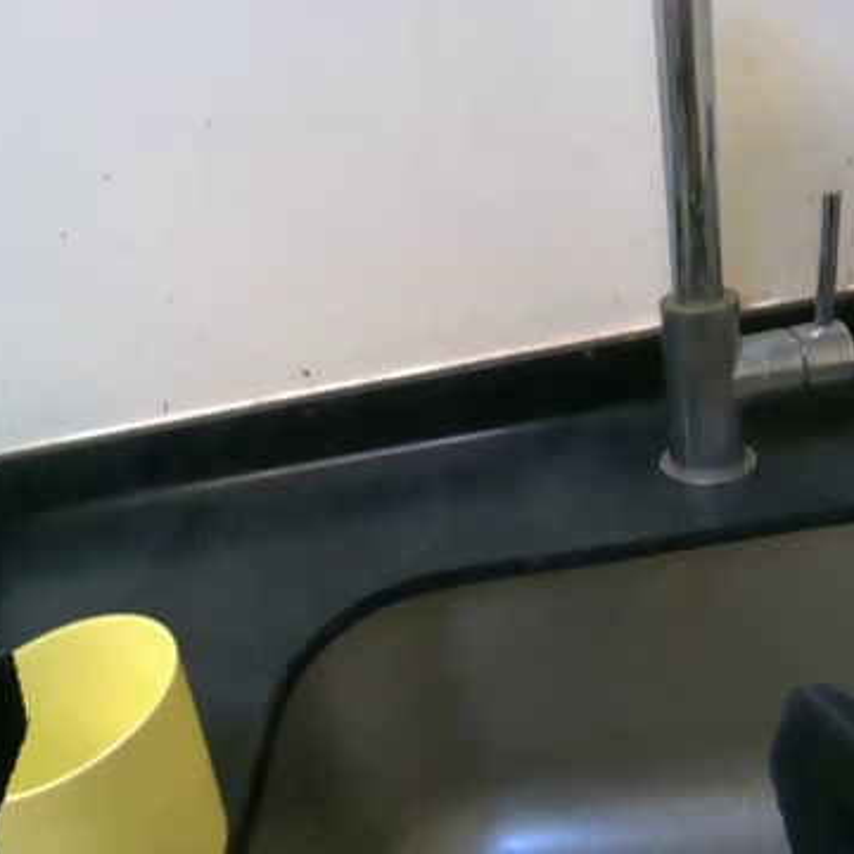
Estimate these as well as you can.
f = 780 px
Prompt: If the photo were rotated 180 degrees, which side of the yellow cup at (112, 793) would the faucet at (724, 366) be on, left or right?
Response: left

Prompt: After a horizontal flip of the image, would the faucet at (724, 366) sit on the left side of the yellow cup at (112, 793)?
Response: yes

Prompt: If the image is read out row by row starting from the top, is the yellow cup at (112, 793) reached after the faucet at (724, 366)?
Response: yes

